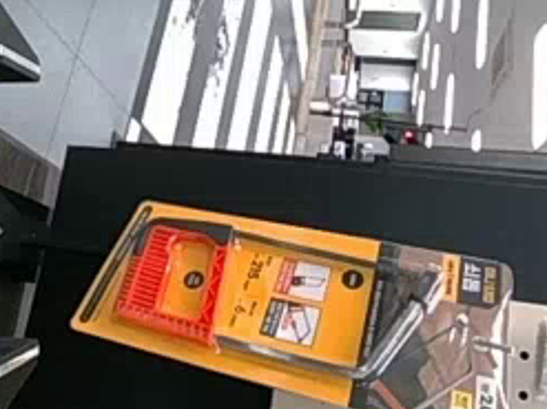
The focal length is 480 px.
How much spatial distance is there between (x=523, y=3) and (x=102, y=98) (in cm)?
277.4

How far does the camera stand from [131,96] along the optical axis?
1.613m

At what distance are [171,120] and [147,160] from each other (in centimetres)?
153.5

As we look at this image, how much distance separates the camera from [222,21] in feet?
7.704

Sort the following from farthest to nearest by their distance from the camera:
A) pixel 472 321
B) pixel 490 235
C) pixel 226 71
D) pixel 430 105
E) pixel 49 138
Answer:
1. pixel 430 105
2. pixel 226 71
3. pixel 49 138
4. pixel 490 235
5. pixel 472 321

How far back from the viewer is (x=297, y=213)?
398 mm

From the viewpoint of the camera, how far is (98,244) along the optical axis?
0.407 meters

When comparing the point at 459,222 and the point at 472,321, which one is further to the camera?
the point at 459,222

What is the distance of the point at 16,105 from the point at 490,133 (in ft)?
8.924

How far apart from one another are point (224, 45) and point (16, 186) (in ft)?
7.040

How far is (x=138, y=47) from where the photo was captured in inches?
64.13

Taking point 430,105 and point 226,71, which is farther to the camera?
point 430,105

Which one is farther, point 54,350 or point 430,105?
point 430,105

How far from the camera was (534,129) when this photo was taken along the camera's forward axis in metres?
2.594

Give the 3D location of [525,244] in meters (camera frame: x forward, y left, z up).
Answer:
(0.371, -0.191, -0.030)

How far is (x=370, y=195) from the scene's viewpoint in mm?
396

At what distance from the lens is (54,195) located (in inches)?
17.57

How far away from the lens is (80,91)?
4.425 feet

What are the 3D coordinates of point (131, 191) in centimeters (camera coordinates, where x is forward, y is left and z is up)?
(42.3, 12.7, 1.2)

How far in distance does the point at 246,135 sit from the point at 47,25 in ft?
5.638

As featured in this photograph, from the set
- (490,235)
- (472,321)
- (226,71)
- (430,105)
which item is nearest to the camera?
(472,321)

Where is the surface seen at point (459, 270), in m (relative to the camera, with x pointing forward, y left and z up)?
(0.296, -0.112, -0.040)

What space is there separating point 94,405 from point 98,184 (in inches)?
7.43
